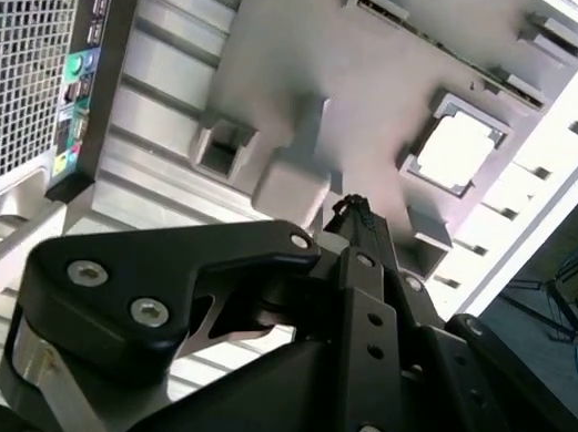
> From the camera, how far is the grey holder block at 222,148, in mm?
311 mm
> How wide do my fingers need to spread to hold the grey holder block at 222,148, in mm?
36 mm
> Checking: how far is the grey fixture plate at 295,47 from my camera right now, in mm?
290 mm
